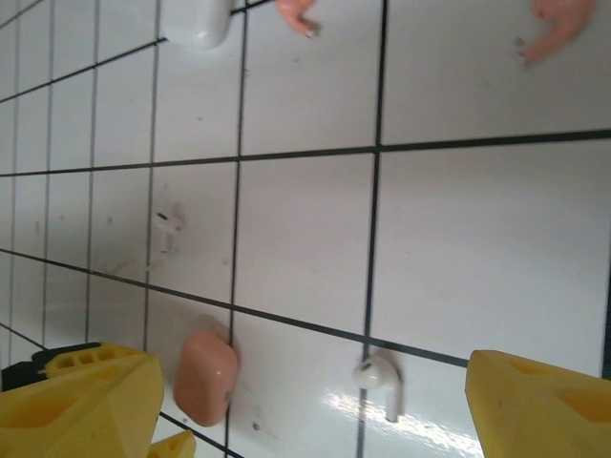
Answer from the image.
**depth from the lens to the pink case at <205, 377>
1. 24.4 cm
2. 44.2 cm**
1

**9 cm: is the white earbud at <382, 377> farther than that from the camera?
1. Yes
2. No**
1

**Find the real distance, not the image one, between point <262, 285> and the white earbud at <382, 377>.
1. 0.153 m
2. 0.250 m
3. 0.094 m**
3

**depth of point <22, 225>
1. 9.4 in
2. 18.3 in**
2

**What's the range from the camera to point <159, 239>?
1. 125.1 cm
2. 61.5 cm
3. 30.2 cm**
3

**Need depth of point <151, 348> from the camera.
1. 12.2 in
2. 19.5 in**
1

